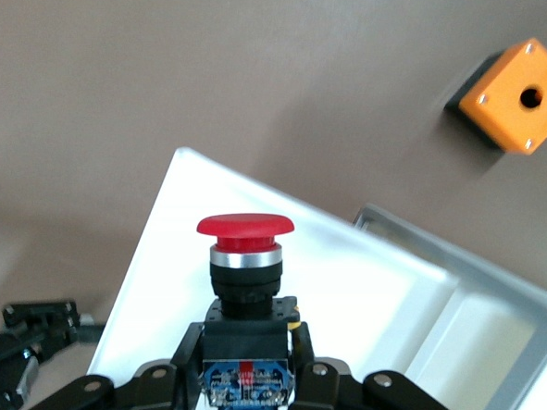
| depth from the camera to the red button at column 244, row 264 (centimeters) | 14 |
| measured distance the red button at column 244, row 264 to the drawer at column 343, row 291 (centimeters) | 14 |
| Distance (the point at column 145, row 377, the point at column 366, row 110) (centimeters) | 36 |
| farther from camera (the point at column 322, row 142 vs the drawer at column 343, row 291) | point at column 322, row 142 |
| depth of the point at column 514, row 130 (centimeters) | 34 |
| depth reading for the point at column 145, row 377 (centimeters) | 11 |
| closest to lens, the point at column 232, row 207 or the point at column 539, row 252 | point at column 232, row 207 |
